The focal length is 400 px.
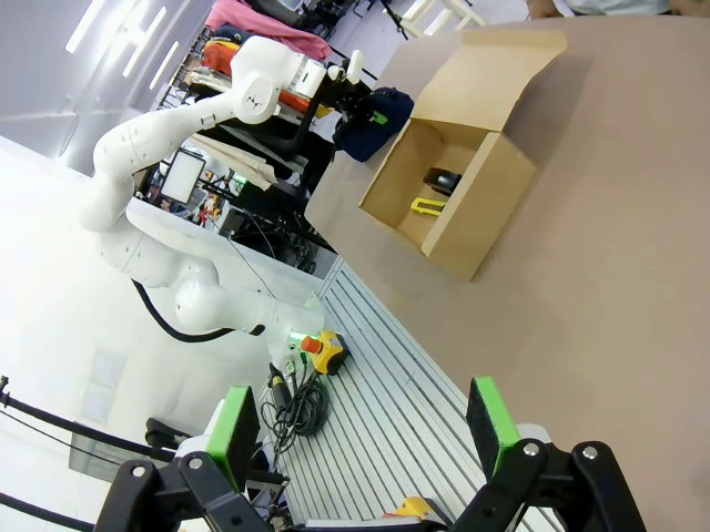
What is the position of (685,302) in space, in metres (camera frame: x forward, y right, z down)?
(0.275, 0.298, 0.025)

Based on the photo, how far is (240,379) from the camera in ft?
7.733

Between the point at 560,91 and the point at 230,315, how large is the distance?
2.703ft

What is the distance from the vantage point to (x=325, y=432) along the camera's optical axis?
2.938 feet

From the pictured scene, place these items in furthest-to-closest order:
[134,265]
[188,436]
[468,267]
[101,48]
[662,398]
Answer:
[101,48] → [188,436] → [134,265] → [468,267] → [662,398]

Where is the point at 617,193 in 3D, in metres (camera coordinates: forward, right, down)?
(0.373, 0.289, -0.090)

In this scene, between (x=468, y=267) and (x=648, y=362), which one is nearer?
(x=648, y=362)

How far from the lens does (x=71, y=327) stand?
5.942 feet

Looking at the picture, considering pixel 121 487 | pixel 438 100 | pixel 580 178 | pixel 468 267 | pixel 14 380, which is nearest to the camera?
pixel 121 487

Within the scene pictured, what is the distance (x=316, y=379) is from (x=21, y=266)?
1.764 m

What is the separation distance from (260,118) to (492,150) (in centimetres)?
50.4

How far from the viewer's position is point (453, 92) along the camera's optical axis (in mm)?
566

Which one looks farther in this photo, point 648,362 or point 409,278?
point 409,278

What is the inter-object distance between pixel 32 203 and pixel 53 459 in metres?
1.385

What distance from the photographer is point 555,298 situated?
404 millimetres

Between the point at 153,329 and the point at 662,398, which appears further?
the point at 153,329

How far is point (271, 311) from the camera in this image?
39.16 inches

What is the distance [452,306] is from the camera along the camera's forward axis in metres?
0.534

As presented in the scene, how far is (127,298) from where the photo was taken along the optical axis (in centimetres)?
189.1

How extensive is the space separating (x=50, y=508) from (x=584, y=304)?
9.124ft

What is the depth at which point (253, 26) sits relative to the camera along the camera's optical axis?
175.9 cm

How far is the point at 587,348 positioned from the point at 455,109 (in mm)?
379

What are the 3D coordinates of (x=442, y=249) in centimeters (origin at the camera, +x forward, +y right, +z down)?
(48.2, 10.5, -3.0)
